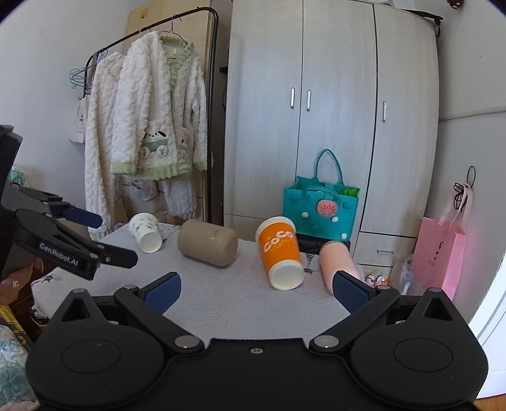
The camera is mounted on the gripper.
<question>The teal bag: how wide?
(a) 7 cm
(b) 28 cm
(c) 14 cm
(d) 58 cm</question>
<answer>b</answer>
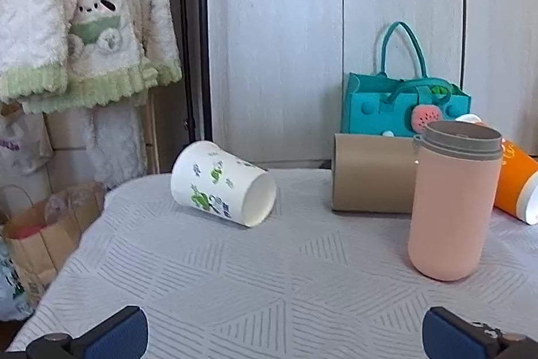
<question>The white cup @ (219, 190): how wide?
(a) 9 cm
(b) 6 cm</question>
<answer>b</answer>
